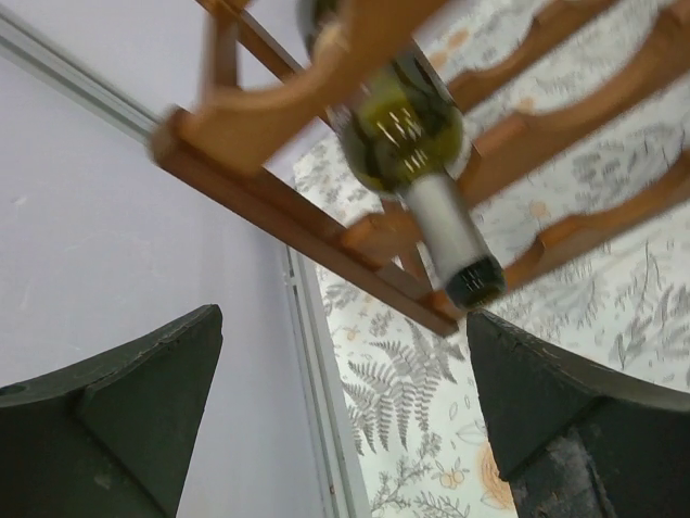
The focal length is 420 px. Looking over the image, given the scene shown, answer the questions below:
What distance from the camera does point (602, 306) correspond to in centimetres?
28.9

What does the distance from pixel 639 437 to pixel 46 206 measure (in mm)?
434

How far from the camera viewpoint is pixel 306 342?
0.50 metres

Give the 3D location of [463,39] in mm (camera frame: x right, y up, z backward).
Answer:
(143, 265, -509)

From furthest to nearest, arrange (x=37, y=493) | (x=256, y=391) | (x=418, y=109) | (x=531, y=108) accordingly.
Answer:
(x=256, y=391) → (x=531, y=108) → (x=418, y=109) → (x=37, y=493)

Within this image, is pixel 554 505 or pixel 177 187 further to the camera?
pixel 177 187

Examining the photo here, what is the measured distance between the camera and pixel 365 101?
240mm

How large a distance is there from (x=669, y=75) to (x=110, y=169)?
47.6 centimetres

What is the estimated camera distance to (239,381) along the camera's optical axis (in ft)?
1.40

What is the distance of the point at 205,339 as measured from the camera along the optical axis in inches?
5.30

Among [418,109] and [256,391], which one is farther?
[256,391]

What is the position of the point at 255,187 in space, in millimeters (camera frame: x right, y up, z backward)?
(-44, 35, -207)

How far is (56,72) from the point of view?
0.45 metres

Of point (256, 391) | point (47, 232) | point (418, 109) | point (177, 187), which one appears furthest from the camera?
point (177, 187)

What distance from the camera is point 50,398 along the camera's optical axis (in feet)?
0.22

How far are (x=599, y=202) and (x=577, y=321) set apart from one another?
0.10 m

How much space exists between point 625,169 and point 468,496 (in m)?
0.27

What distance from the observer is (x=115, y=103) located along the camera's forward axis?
19.17 inches

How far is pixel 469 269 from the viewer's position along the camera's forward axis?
197mm

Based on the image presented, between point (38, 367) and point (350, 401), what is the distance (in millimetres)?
248

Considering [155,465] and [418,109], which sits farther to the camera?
[418,109]

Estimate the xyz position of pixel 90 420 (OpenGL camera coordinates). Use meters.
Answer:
(-0.046, -0.029, -0.075)
